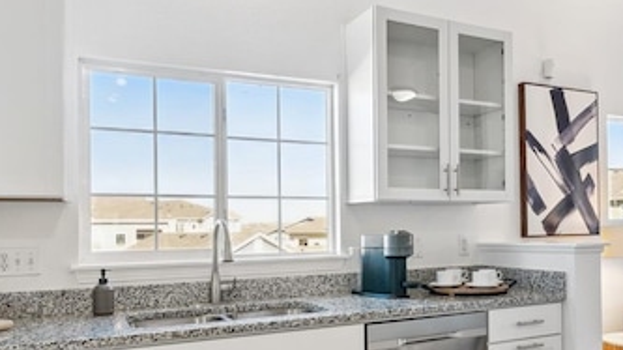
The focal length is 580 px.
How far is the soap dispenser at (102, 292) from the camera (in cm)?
236.3
